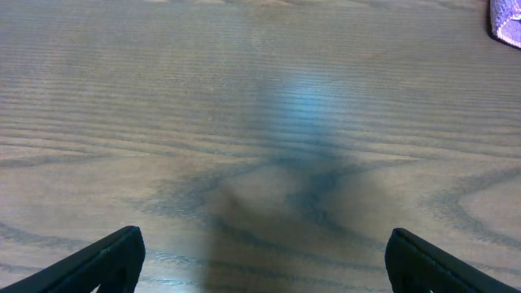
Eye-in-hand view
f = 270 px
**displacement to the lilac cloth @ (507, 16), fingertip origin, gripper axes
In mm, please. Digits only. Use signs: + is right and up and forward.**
[260, 73, 241]

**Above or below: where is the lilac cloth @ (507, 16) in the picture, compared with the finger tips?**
above

